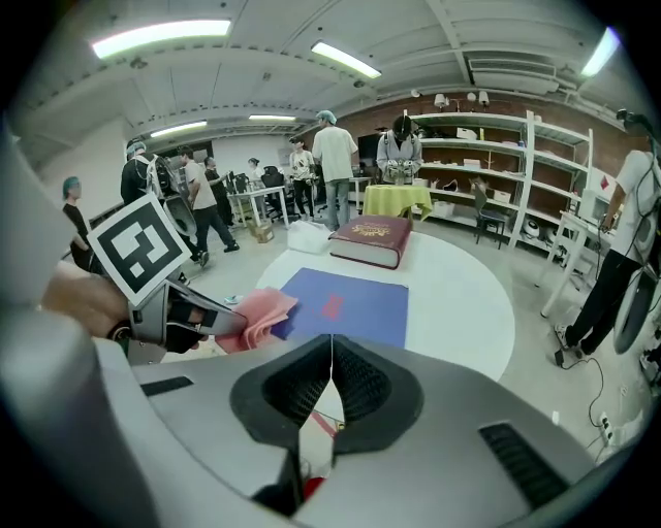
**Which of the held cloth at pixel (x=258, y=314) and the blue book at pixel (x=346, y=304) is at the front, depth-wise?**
the held cloth

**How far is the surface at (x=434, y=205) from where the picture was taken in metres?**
2.26m

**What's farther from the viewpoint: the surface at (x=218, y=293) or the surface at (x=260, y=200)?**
the surface at (x=260, y=200)

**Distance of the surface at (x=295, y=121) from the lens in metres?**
3.83m

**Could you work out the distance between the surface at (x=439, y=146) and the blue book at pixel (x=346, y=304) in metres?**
3.32m

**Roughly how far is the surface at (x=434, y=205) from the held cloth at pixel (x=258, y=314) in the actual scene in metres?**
2.88m

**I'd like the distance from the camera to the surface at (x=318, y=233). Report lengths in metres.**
0.39m

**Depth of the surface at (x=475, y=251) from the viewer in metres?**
1.52m

